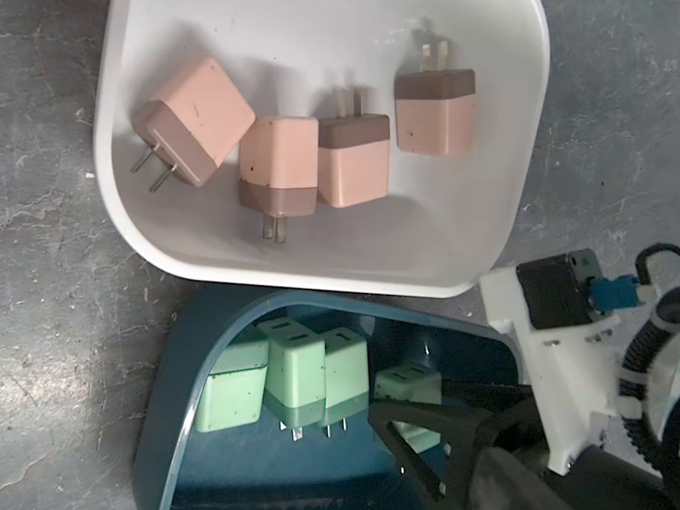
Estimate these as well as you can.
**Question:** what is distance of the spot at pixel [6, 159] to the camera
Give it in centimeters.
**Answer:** 18.6 centimeters.

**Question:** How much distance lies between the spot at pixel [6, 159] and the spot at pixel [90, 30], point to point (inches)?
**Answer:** 2.6 inches.

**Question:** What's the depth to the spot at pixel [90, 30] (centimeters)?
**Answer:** 19.7 centimeters.

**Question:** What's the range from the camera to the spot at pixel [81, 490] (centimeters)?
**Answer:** 24.2 centimeters.

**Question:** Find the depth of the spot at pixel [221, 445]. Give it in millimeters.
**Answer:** 292 millimeters.

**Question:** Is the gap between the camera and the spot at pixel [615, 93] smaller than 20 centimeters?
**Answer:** No.

